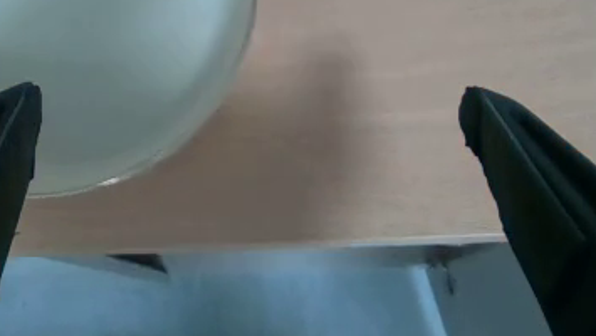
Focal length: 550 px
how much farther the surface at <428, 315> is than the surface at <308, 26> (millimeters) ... 723
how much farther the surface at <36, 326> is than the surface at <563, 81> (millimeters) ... 738
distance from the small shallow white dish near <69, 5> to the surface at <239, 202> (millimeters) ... 103
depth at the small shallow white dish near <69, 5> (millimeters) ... 203
